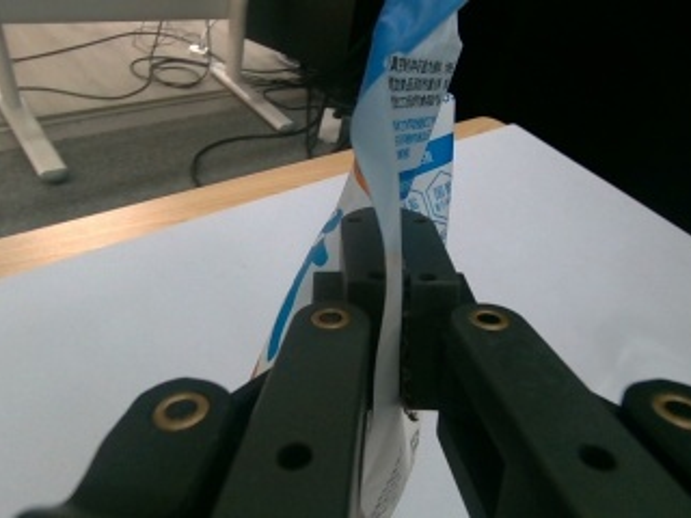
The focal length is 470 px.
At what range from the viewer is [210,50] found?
198.4 cm

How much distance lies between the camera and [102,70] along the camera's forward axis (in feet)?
5.648

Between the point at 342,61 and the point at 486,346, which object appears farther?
the point at 342,61

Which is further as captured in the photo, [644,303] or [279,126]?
[279,126]

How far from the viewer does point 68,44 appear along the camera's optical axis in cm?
179.7

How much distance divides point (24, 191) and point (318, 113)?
106.4 centimetres

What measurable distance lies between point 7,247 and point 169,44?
205.2 centimetres

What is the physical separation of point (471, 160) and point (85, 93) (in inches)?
61.43

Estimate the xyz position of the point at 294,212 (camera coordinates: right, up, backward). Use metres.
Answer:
(-0.038, 0.035, -0.357)

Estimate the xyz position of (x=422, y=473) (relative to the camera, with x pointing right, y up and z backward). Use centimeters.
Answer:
(3.8, -10.7, -23.2)

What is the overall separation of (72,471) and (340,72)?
1.828 metres

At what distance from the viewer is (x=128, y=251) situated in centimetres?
29.0

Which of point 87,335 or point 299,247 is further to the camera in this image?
point 299,247

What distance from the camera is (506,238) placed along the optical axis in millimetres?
394

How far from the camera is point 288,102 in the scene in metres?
1.895

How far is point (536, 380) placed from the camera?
2.48 inches

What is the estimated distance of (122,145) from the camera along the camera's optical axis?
1.421m

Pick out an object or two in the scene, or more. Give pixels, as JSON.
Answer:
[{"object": "pouch", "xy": [402, 119]}]
